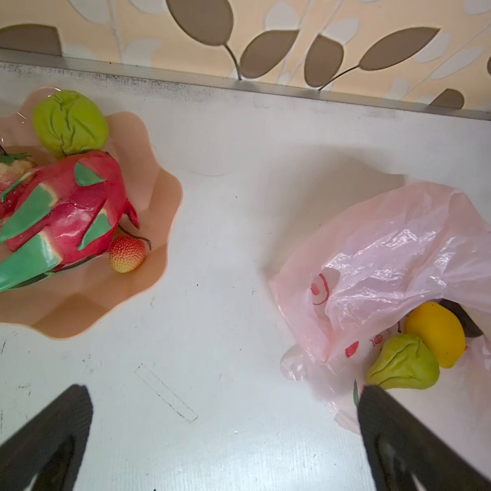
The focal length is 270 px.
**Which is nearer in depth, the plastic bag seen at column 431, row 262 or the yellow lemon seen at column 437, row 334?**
The plastic bag.

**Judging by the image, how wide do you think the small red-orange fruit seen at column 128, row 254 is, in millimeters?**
~37 mm.

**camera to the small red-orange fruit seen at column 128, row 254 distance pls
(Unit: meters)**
~0.292 m.

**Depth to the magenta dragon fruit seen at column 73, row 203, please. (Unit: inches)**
~9.8 in.

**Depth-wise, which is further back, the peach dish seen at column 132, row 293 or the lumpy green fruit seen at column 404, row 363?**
The lumpy green fruit.

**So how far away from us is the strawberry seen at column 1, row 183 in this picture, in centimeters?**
~26.7 cm.

